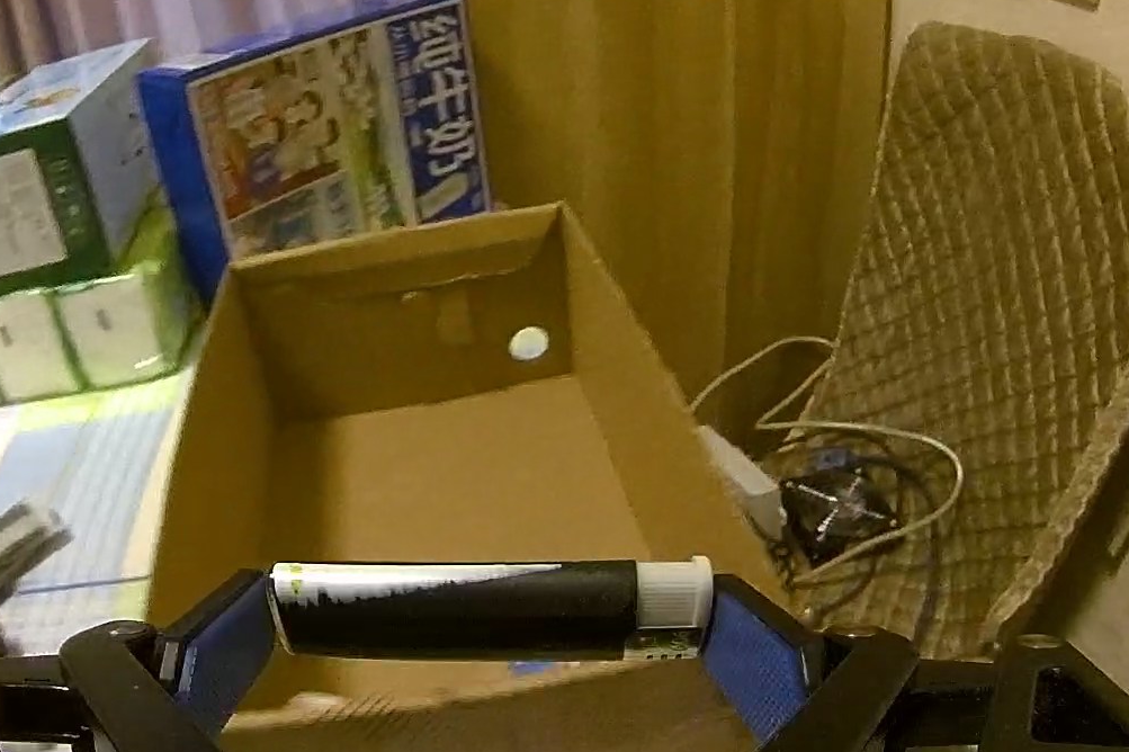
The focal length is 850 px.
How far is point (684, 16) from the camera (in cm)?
77.7
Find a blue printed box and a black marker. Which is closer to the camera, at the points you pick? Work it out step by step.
Blue printed box: at (323, 126), depth ≈ 63.7 cm
Black marker: at (511, 609), depth ≈ 12.9 cm
Depths: 12.9 < 63.7
Closer: black marker
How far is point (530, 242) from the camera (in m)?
0.516
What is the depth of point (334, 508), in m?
0.498
